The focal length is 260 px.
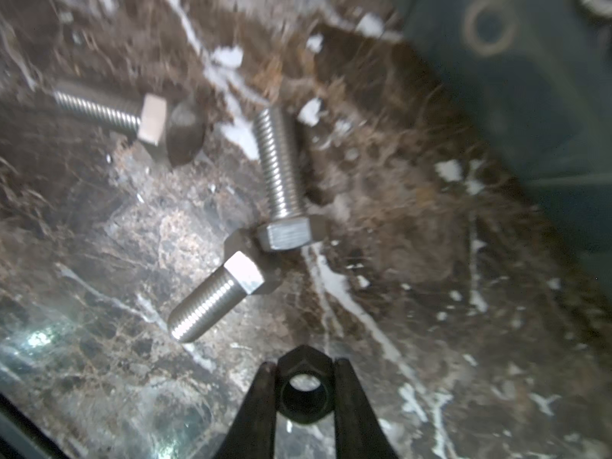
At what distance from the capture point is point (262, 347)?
0.12 m

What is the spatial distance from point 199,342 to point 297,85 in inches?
4.49

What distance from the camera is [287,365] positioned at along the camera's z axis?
9.2 centimetres

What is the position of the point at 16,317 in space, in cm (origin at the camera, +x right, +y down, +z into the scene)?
(-13.4, 3.8, 11.9)

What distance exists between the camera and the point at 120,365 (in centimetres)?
12.2

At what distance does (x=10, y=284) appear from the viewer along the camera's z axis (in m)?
0.12

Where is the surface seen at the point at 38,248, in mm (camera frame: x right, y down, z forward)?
(-120, 8, 115)

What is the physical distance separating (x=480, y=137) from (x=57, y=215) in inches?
7.28

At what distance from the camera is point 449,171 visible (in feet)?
0.36

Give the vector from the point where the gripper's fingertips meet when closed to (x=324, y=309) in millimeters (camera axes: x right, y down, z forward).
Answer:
(9, -16, 22)

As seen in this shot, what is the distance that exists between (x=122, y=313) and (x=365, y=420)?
0.11 m

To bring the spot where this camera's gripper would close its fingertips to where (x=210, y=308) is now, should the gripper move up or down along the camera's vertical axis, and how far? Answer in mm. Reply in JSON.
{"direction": "up", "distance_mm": 21}

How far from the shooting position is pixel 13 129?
10.9 cm

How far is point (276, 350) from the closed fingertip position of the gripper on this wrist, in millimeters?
28

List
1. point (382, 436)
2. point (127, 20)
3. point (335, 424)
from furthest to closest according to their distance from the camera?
point (127, 20)
point (335, 424)
point (382, 436)

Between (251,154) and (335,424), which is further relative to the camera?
(251,154)

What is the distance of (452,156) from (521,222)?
0.133 feet

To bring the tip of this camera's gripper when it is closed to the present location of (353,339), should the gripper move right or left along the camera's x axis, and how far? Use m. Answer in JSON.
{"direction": "right", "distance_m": 0.023}

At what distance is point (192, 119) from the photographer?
10.0 cm

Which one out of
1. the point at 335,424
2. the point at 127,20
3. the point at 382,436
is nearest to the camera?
the point at 382,436

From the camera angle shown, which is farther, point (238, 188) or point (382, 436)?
point (238, 188)

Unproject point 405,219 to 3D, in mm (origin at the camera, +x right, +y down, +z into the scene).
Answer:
(43, -4, 112)

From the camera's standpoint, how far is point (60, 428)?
0.413 feet

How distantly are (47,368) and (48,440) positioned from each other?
1.39 inches

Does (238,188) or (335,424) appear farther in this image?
(238,188)

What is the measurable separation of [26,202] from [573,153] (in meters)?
0.20

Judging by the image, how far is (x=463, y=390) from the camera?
0.397ft
